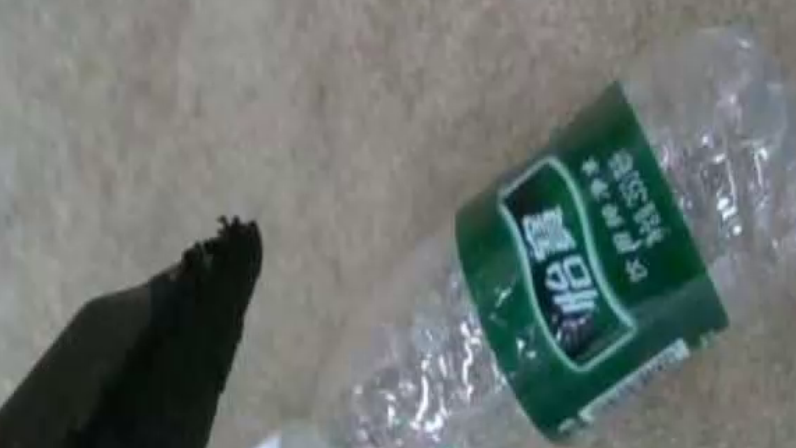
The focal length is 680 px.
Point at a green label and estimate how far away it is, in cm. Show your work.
Location: (591, 288)
Opposite edges: (481, 315), (681, 215)
Span in pixels = √((681 - 481)² + (315 - 215)²) = 224 px
Physical span ≈ 5.5 cm
Depth = focal length · physical span / span in pixels = 680 · 5.5 / 224 = 16.7 cm
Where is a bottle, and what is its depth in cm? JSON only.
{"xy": [637, 239], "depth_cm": 17.1}
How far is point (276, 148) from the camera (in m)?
0.250
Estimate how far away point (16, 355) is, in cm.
26.1
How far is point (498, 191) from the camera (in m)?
0.191
